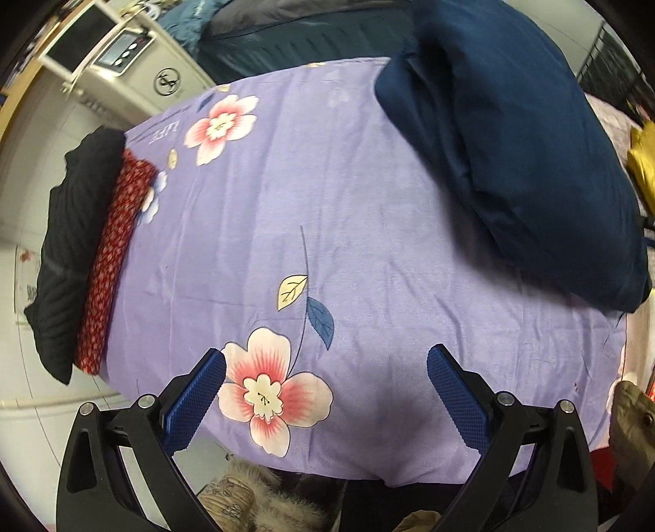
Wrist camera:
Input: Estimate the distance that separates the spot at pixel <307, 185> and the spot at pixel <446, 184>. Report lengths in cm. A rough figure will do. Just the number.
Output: 17
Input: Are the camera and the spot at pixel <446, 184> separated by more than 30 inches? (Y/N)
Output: N.
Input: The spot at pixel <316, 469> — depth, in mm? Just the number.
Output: 251
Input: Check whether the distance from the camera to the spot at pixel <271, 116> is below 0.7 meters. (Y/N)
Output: Y.
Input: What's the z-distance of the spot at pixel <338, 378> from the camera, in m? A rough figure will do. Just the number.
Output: 0.26
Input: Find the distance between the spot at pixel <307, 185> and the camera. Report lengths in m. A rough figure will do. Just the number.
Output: 0.31
